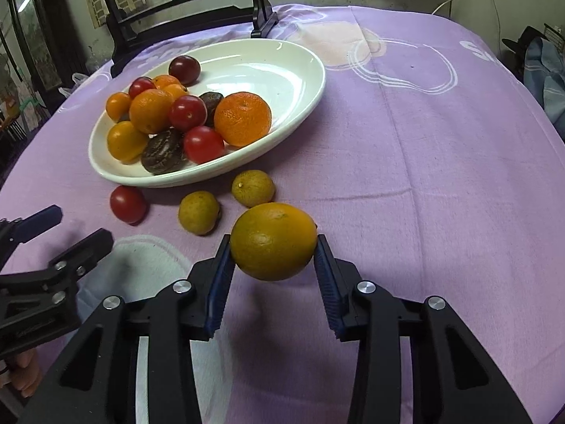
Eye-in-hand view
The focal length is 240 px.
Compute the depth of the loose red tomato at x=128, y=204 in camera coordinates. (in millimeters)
155 millimeters, roughly.
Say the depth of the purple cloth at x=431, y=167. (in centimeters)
The purple cloth at x=431, y=167 sits about 15.7 centimeters away.
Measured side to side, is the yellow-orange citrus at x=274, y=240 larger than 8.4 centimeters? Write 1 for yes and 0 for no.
0
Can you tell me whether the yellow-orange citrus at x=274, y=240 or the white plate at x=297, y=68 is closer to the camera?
The yellow-orange citrus is closer.
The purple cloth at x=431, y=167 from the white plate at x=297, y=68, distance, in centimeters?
Around 17.1 centimeters.
